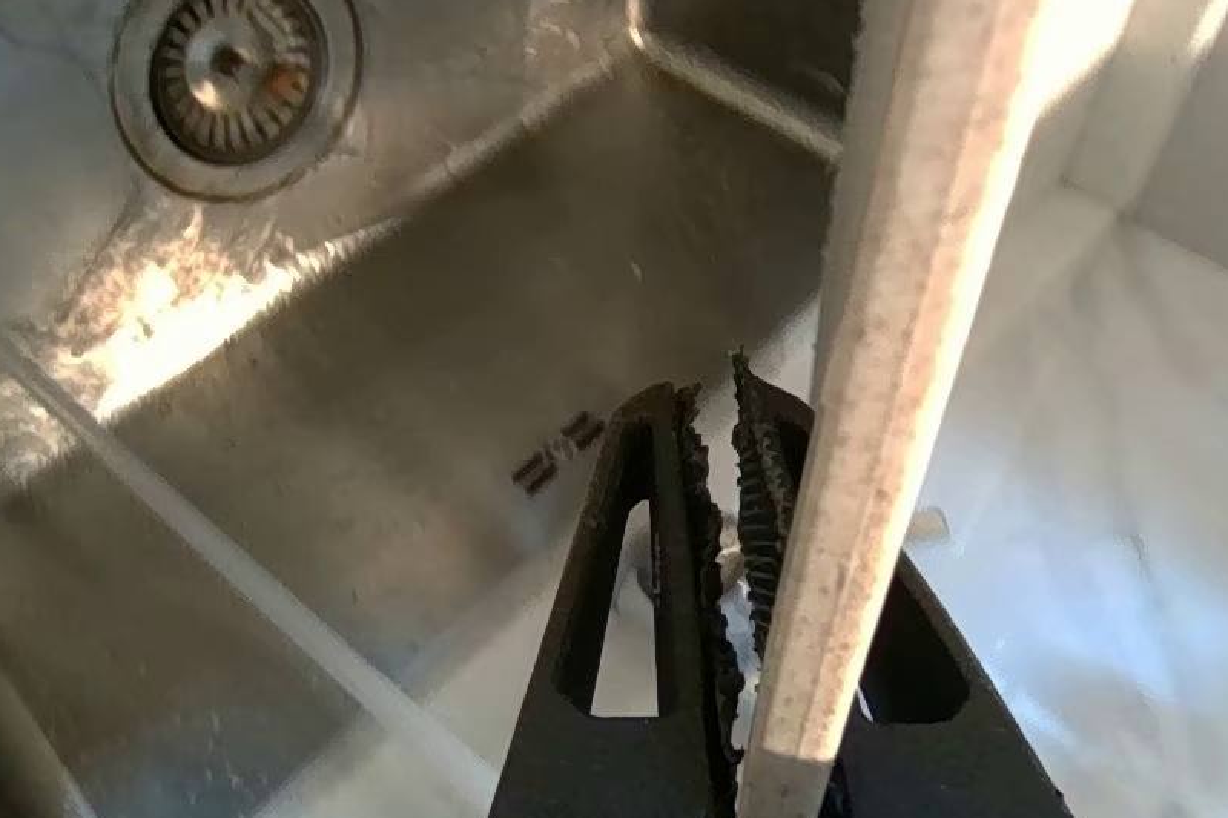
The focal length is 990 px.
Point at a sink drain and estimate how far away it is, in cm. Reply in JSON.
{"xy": [235, 62], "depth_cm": 41.8}
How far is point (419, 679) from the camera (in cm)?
40.1
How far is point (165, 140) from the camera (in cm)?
41.3
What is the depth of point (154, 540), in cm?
43.0
